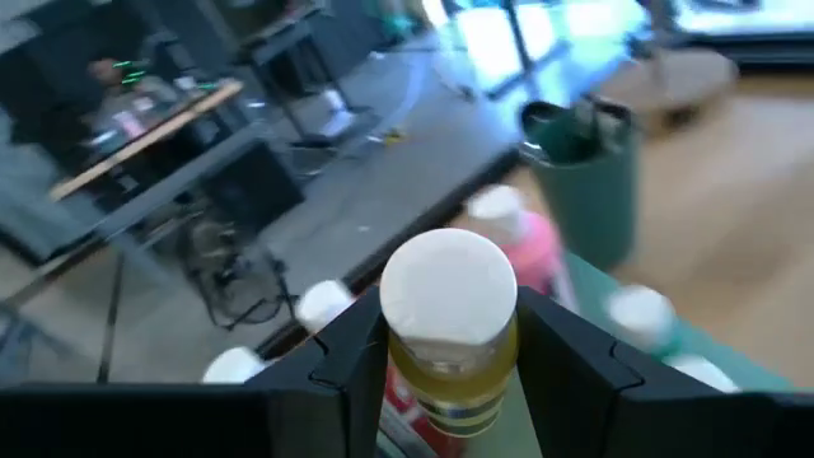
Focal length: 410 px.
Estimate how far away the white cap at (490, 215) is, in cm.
20.9
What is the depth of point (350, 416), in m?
0.063
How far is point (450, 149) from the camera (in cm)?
253.5
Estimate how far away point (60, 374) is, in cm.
246.4
